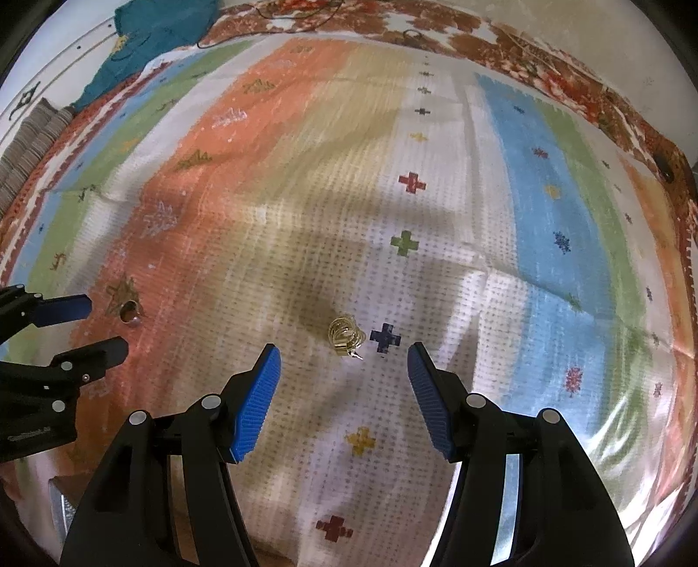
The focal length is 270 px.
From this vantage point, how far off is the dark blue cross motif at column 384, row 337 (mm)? approximately 140 mm
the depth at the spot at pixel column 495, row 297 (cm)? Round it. approximately 14 cm
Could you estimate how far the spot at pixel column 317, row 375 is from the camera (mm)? approximately 134 mm
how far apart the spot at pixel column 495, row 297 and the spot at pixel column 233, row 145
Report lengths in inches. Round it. approximately 9 in
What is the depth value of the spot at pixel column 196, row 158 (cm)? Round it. approximately 20 cm
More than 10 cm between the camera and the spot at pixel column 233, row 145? yep
